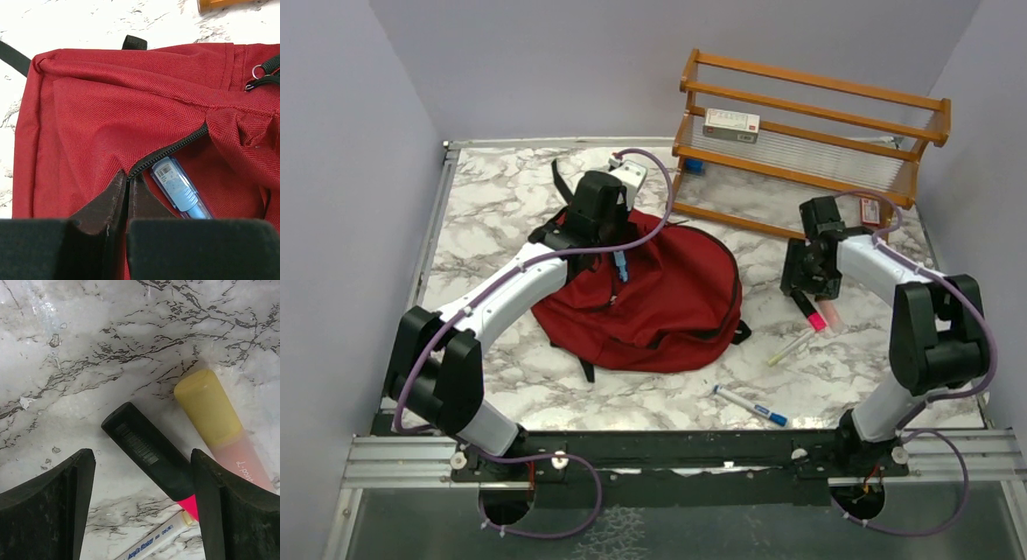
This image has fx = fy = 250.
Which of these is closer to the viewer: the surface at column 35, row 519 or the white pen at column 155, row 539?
the surface at column 35, row 519

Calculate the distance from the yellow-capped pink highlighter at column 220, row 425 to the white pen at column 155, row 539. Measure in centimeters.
around 11.8 centimetres

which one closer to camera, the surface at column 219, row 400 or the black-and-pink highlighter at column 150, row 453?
the surface at column 219, row 400

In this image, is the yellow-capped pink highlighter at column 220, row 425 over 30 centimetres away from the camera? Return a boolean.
false

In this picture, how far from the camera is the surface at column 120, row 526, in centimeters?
around 20.6 centimetres

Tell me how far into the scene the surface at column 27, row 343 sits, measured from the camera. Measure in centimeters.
around 13.8 centimetres

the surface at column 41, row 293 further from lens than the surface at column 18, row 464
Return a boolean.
false

